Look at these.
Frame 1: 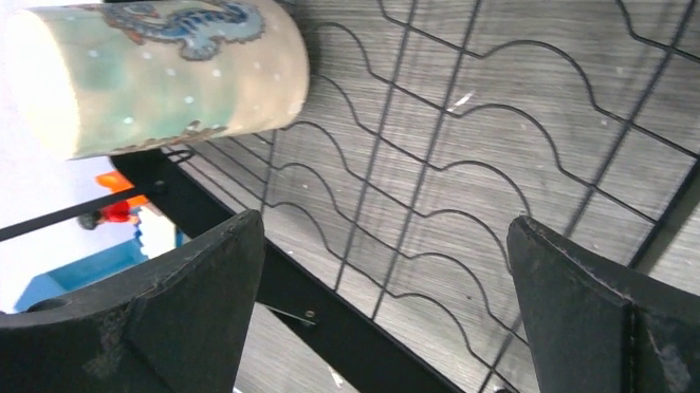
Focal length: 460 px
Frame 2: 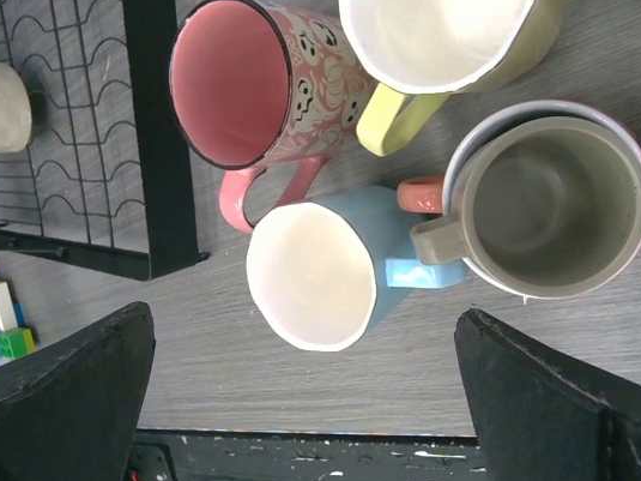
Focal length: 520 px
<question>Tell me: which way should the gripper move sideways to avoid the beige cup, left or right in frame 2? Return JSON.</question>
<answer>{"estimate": "left"}</answer>
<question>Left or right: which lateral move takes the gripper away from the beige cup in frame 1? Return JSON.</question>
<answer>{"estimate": "right"}</answer>
